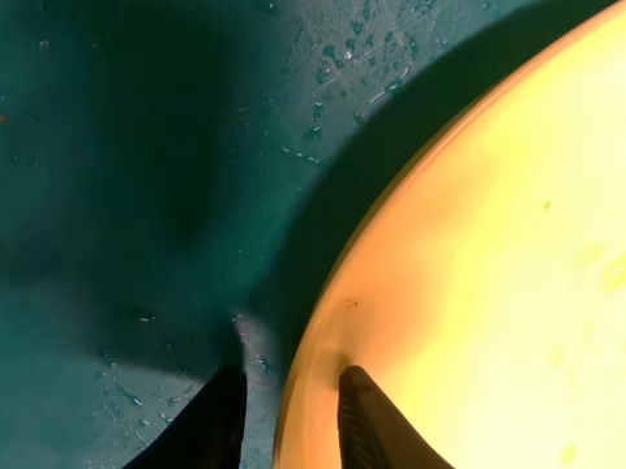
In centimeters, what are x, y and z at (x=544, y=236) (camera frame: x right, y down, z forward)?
(5.1, 0.0, 9.5)

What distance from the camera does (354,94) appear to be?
0.260ft

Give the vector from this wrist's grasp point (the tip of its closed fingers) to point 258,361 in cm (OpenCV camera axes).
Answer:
(-0.7, -0.5, 0.2)

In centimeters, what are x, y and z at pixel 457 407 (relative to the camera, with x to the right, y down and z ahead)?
(3.6, 4.4, 10.8)

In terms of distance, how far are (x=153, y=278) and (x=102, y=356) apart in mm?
23

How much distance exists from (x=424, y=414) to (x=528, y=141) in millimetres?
69

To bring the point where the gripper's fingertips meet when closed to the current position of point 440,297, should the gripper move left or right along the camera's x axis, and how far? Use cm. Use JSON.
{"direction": "right", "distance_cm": 3.4}

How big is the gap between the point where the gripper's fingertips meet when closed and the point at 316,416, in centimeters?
1.2

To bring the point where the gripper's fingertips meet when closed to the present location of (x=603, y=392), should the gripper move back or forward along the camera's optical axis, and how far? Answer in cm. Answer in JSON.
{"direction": "forward", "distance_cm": 2.1}

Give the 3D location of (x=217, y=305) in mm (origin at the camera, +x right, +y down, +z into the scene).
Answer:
(-21, 15, 90)

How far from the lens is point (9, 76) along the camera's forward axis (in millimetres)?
68

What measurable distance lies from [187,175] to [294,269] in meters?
0.03

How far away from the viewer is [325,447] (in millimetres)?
104

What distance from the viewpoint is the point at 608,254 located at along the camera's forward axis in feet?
0.33

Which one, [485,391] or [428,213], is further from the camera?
[485,391]

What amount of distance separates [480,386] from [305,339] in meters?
0.05

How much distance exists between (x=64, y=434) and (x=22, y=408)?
11 mm

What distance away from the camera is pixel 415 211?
87 millimetres

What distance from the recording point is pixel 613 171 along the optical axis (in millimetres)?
93

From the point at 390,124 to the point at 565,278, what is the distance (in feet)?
0.19

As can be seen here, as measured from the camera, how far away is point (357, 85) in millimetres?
79

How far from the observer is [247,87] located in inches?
2.97

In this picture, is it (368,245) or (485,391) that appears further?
(485,391)

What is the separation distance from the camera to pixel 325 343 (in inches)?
3.68
